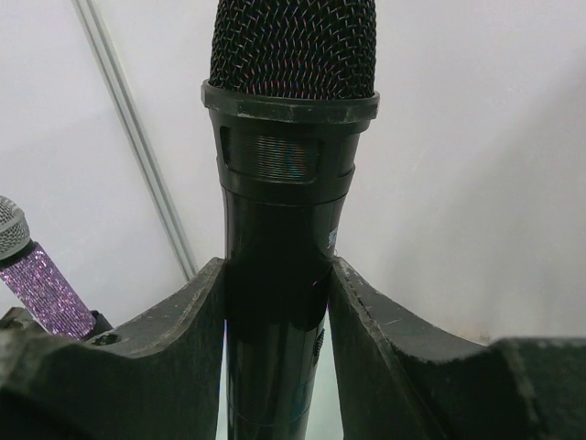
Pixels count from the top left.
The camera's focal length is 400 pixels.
What's the distance to point (441, 261) from the camera position (cm)?
Answer: ~63.3 cm
Please report how much more distance separates the camera from point (471, 322) than from point (533, 131). (Unit: cm)
Answer: ~17.8 cm
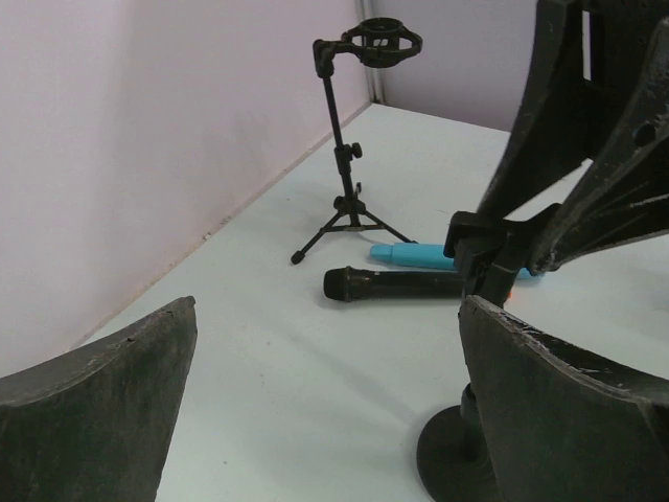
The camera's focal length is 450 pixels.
What's the distance to point (668, 55) from the camera position (cm)?
Answer: ~16.7 cm
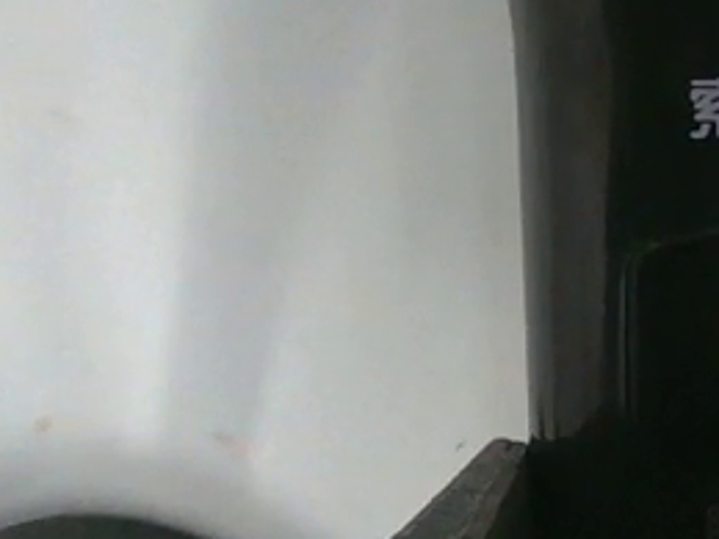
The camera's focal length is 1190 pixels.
What's the distance to point (34, 371) from the camera position (cm)?
Answer: ~23.0 cm
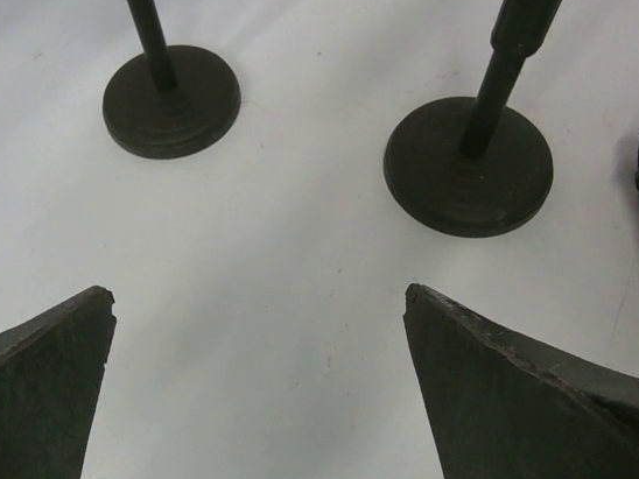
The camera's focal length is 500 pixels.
What's the distance to point (91, 2) from the camera position (cm)?
Answer: ~46.0 cm
